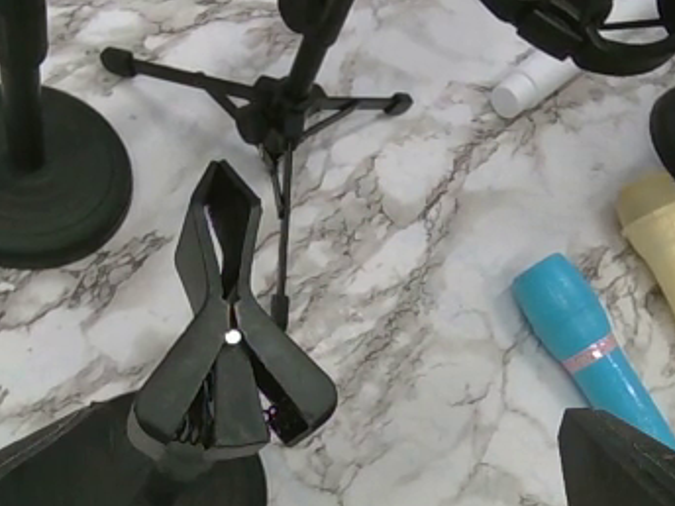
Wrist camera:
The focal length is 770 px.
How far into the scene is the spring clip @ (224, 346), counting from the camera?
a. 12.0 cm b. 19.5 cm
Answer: b
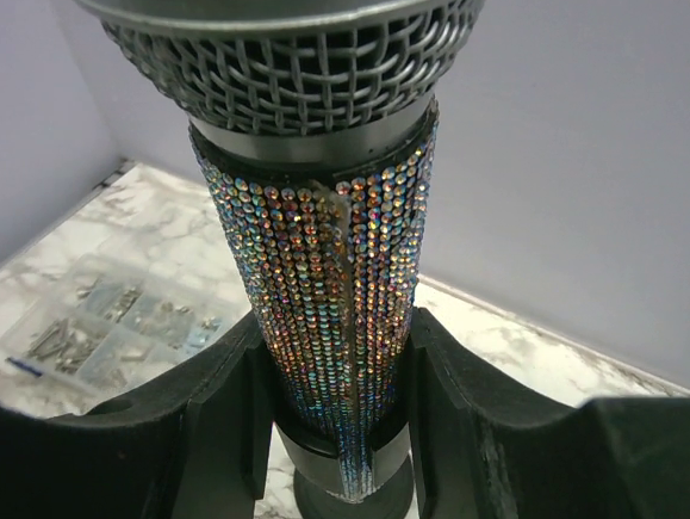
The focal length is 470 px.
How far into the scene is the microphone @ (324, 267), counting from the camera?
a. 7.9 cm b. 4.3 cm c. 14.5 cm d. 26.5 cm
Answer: a
